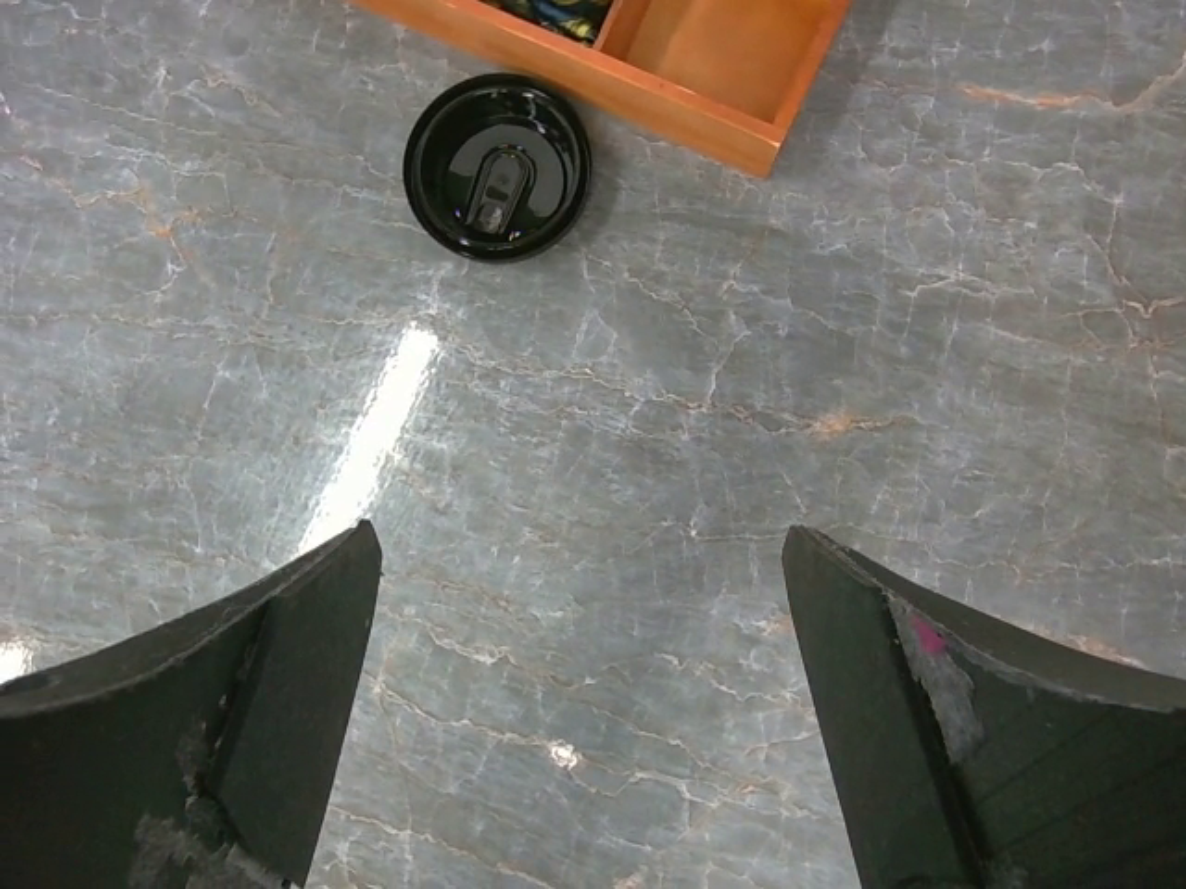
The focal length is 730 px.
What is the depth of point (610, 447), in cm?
36.4
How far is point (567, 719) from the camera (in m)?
0.373
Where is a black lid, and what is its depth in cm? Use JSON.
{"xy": [495, 158], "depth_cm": 35.7}
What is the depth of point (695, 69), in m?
0.347
